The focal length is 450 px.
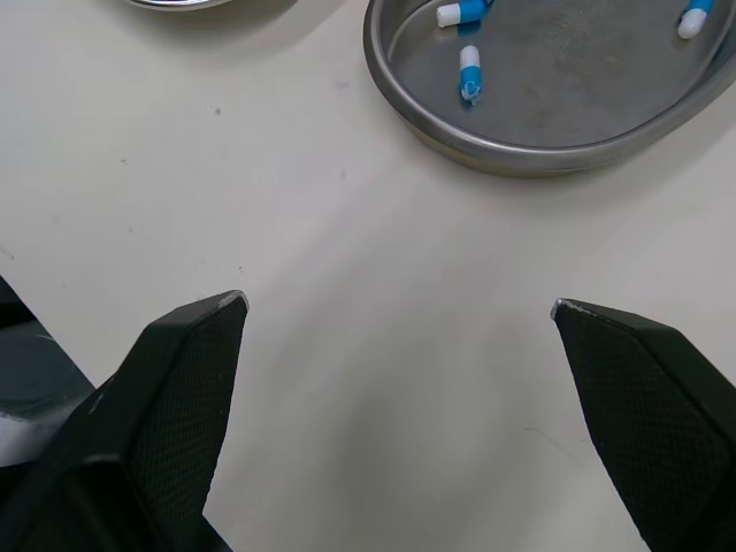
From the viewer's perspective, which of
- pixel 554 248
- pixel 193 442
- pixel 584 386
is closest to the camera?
pixel 193 442

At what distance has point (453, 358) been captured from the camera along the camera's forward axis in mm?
143

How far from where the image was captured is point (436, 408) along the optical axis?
0.139m

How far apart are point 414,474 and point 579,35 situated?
17.5 centimetres

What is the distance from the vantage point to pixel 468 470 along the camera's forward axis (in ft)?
0.429

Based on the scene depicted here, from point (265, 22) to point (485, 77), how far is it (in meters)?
0.096

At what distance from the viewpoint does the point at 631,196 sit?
15.5cm

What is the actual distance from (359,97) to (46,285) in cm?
13.8

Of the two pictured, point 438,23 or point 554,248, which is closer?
point 554,248

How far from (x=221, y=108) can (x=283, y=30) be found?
4.3 cm

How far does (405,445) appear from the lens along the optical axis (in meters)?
0.137

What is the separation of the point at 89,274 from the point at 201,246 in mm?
44

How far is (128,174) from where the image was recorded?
0.175 meters

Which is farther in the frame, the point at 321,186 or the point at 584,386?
the point at 321,186

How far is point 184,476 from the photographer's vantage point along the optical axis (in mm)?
65

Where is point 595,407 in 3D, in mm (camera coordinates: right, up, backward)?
(43, -25, -85)

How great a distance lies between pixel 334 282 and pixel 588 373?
89 mm

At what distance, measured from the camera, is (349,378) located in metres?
0.145

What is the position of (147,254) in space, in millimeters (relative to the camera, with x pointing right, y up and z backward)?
(-82, 9, -165)

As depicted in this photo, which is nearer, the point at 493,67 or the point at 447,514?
the point at 447,514

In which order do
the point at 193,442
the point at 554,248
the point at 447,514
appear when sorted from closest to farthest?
the point at 193,442, the point at 447,514, the point at 554,248

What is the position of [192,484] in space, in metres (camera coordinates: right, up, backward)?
(-0.027, -0.032, -0.068)

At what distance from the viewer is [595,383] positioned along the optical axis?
86 millimetres
